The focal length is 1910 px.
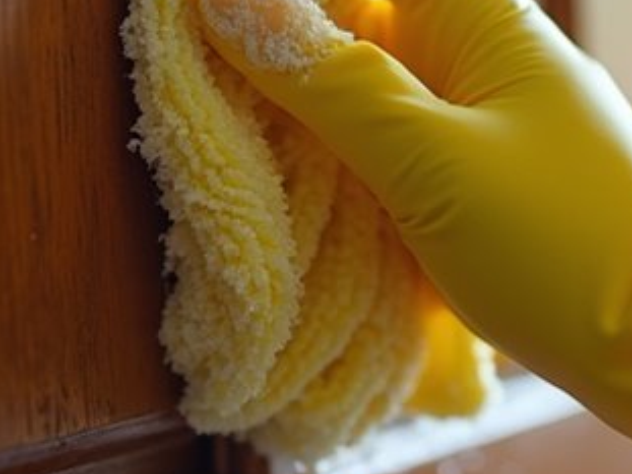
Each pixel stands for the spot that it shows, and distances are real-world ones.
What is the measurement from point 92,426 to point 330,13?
15 centimetres

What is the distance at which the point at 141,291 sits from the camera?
0.56 m

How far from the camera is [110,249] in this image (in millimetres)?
544

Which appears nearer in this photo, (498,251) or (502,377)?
(498,251)

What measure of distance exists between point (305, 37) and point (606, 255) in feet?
0.34

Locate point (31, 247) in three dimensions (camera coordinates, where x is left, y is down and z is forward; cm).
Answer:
(8, 0, 51)

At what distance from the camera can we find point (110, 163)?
0.54m

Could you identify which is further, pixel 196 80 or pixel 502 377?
pixel 502 377

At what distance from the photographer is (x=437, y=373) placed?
62 centimetres

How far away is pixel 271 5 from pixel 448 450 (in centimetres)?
23

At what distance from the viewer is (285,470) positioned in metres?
0.61

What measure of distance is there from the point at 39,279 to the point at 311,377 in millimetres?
97

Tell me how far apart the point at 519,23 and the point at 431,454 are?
19 cm

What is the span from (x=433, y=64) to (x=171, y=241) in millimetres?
101

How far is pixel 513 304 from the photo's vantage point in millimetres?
543

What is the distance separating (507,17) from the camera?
578 millimetres

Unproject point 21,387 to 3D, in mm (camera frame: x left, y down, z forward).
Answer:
(78, 40, 509)

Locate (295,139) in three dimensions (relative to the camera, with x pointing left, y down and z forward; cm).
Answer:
(1, -3, 58)

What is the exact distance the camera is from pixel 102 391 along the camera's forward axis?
543 mm

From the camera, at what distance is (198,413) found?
0.57m

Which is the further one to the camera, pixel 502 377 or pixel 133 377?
pixel 502 377
